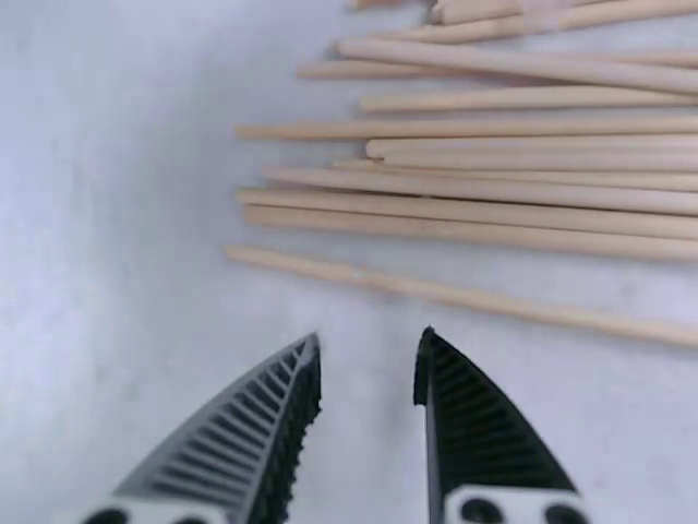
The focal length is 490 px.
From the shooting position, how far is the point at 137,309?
0.535ft

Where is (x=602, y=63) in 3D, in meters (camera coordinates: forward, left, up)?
(0.130, -0.066, 0.052)

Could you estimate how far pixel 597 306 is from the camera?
0.128 m

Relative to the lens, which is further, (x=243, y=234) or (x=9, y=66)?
(x=9, y=66)

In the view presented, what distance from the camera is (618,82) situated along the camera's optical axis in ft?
0.423

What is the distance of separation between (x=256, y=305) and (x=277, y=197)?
3.4cm

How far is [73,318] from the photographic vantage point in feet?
0.555

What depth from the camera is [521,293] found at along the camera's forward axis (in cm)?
13.4

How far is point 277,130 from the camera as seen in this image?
15.8 cm

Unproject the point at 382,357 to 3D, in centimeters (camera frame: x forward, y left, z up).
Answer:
(14.1, -0.9, -2.7)

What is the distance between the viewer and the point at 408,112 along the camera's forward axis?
144 mm

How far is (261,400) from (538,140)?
9.8cm

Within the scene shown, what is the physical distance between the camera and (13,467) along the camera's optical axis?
167mm

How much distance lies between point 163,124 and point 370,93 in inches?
2.90

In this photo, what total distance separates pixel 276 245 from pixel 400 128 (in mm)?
52

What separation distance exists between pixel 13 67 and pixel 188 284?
0.391 ft

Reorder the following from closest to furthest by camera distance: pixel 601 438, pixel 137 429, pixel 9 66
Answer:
1. pixel 601 438
2. pixel 137 429
3. pixel 9 66

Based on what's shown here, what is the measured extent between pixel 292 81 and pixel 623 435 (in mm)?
138

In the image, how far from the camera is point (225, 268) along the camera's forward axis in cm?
15.7

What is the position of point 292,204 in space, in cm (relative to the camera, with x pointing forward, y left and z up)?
(15.3, 1.8, 1.8)

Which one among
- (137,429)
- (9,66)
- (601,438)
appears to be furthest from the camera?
(9,66)

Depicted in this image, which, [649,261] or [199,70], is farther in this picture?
[199,70]
